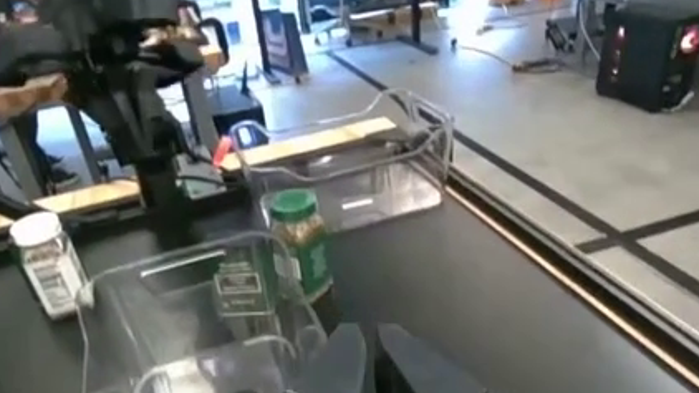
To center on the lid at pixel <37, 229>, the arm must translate left.
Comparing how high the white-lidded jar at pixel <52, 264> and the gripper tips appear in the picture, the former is higher.
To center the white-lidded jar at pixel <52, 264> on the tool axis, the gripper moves 233 millimeters left and 100 millimeters down.
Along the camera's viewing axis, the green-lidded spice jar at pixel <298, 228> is 420 millimeters out.
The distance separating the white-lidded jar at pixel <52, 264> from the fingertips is 399 millimeters.
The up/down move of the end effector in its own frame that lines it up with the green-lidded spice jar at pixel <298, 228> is 69 millimeters down.
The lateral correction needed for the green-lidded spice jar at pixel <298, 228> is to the left.
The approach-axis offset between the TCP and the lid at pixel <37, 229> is 311 millimeters.
